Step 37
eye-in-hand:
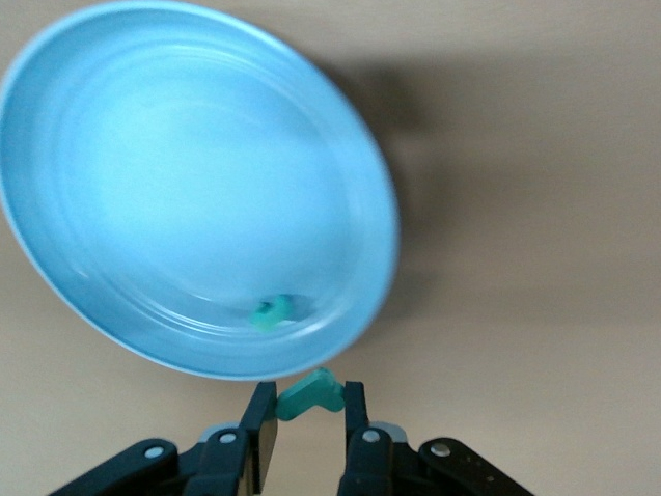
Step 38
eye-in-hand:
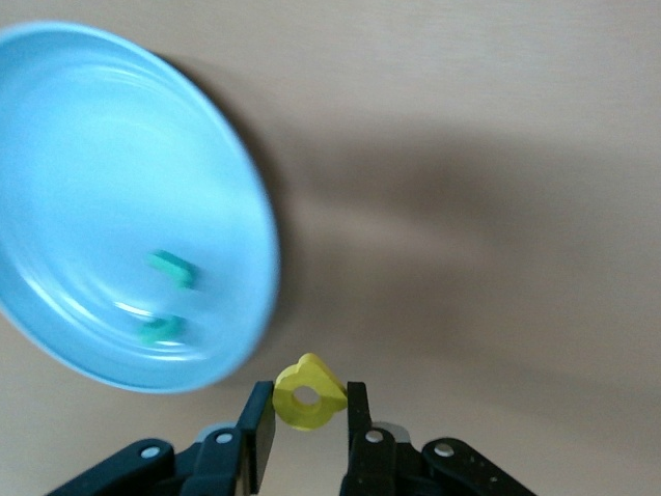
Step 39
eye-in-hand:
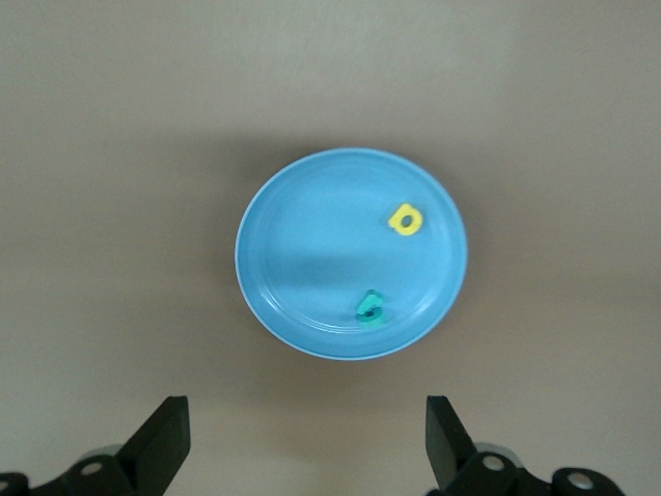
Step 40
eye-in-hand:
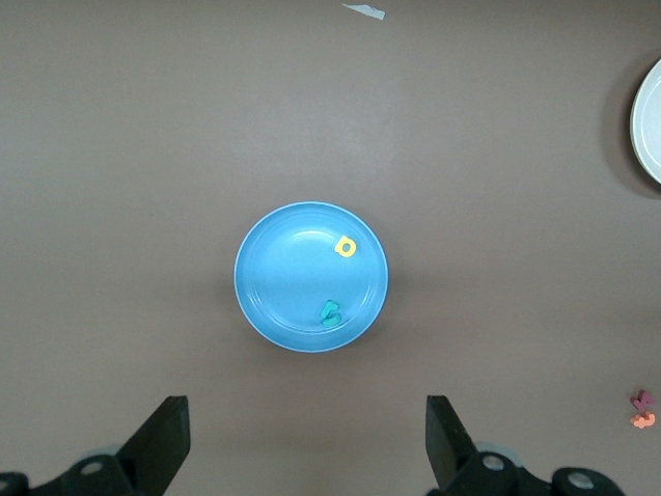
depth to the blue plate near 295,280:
53.8 cm
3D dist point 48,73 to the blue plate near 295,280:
40.7 cm
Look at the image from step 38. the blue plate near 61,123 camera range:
21.5 cm
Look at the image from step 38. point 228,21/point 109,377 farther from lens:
Point 109,377
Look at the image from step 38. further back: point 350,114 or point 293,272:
Point 293,272
